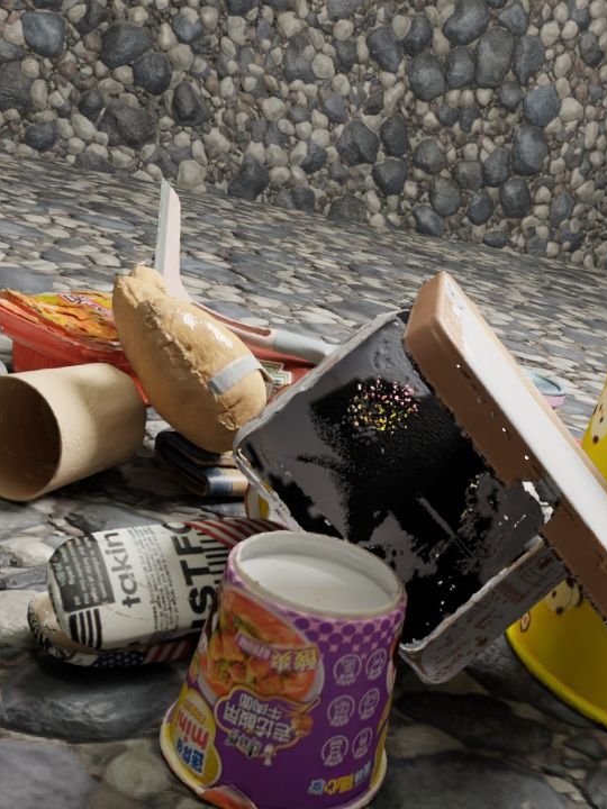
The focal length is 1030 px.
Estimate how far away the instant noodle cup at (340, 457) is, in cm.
67.8
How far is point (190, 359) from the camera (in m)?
0.746
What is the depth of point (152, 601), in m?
0.527
